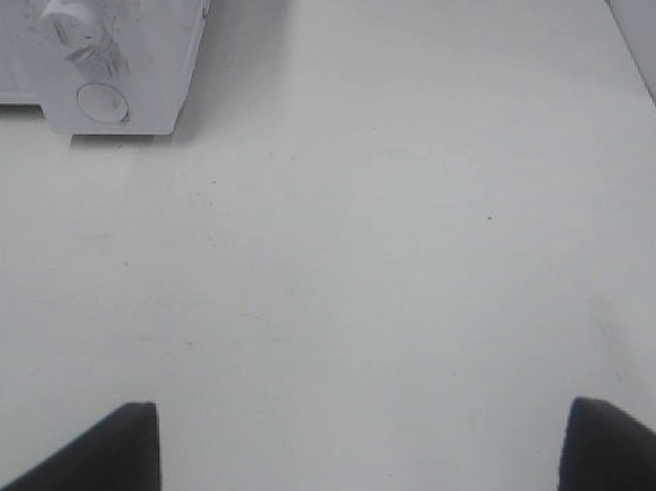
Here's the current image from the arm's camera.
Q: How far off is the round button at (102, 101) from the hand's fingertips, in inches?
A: About 17.0 inches
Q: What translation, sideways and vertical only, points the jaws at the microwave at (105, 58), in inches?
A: 6.6 inches to the left and 2.0 inches up
